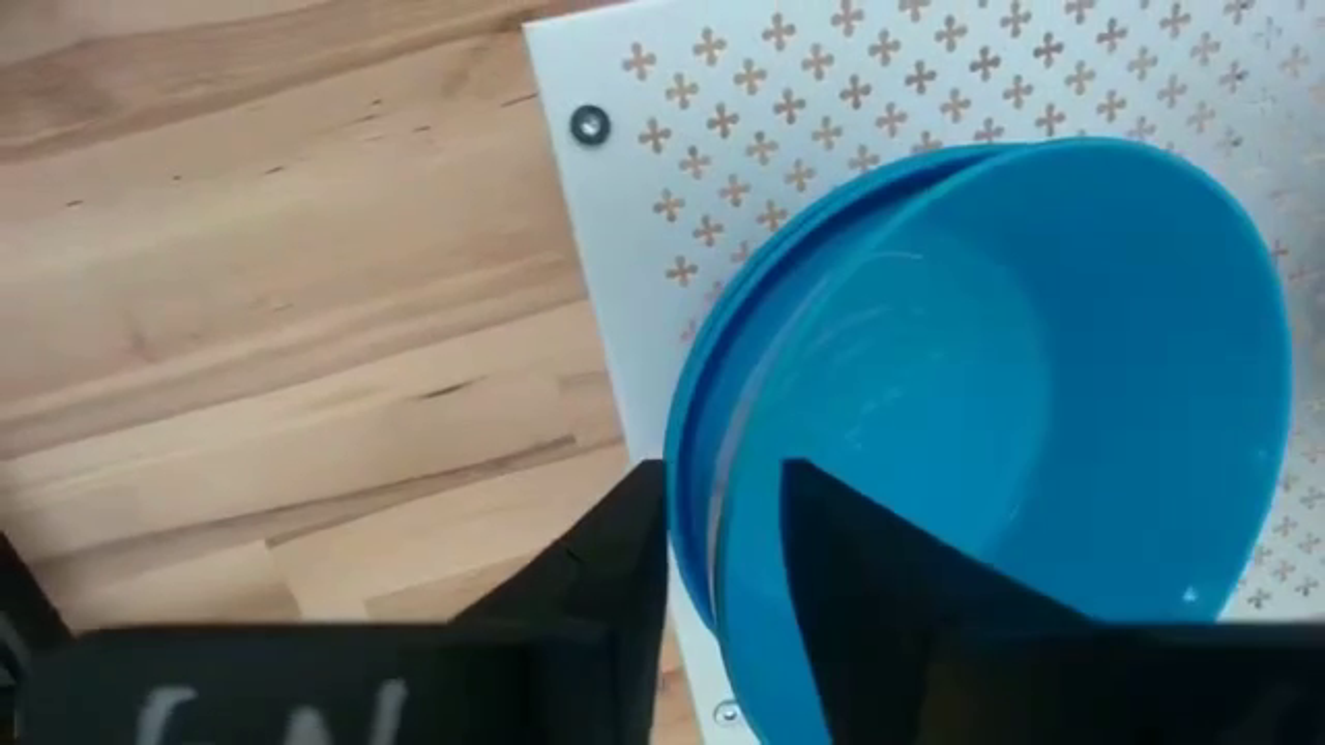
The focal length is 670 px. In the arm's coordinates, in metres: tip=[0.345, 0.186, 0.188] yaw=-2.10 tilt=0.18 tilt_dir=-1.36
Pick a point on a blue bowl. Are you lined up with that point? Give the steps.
Blue bowl: pixel (1023, 373)
Spot straight below the gripper: (721, 480)
Offset right in the image ≈ 0.087 m
Offset up in the image ≈ 0.007 m
Image right, in the arm's axes = (cos(yaw), sin(yaw)) = (cos(-2.10), sin(-2.10)) = (-0.505, -0.863)
Image up, in the arm's axes = (-sin(yaw), cos(yaw)) = (0.863, -0.505)
Move = offset right × image right + offset up × image up = 0.087 × (-0.505, -0.863) + 0.007 × (0.863, -0.505) = (-0.038, -0.079) m
New position = tip + move = (0.345, 0.186) + (-0.038, -0.079) = (0.307, 0.107) m
Length of the move = √((-0.038)² + (-0.079)²) = 0.088 m
Lined up (within 0.02 m)? 0.088 ≥ 0.02, so no
